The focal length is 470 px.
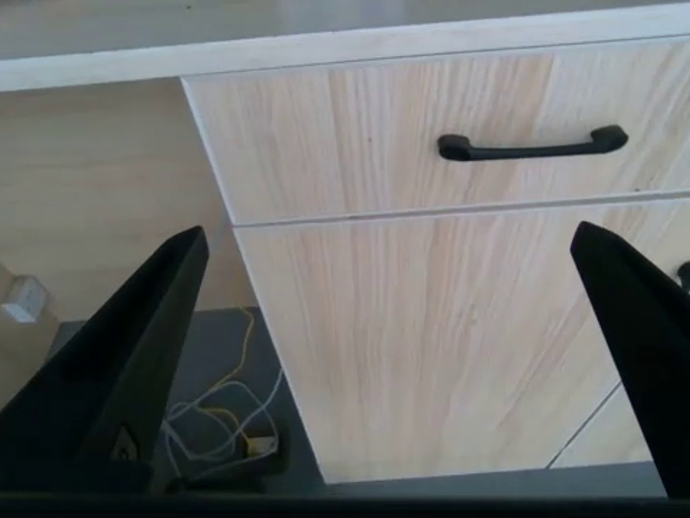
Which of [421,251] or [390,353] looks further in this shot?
[390,353]

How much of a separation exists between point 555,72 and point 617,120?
70 mm

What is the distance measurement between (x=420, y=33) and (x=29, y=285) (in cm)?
128.2

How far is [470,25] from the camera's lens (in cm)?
28.0

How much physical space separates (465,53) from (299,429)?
1.044 meters

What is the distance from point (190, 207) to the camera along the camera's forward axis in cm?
106.8

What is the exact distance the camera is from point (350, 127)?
1.000 ft

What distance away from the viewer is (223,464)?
1122mm

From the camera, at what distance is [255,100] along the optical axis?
283 millimetres

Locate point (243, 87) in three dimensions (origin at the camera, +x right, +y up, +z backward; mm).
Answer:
(-59, 100, -275)

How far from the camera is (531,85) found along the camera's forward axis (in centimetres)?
29.1

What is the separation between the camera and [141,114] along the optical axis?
2.896 ft

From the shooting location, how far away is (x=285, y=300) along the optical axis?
0.455 metres

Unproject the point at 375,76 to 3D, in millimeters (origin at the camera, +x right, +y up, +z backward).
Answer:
(19, 108, -277)

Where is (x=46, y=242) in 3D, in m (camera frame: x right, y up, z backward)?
(-0.703, 0.039, -1.125)

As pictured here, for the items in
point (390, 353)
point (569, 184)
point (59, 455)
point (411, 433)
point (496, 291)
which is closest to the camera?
point (59, 455)

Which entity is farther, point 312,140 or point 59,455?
point 312,140

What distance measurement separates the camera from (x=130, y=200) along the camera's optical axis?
1.043m

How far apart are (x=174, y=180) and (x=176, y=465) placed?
67.2cm

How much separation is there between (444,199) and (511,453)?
0.795m

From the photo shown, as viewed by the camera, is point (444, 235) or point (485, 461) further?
point (485, 461)

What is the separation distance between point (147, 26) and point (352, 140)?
161 mm

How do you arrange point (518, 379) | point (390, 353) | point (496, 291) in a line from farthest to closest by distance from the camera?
point (518, 379) > point (390, 353) > point (496, 291)
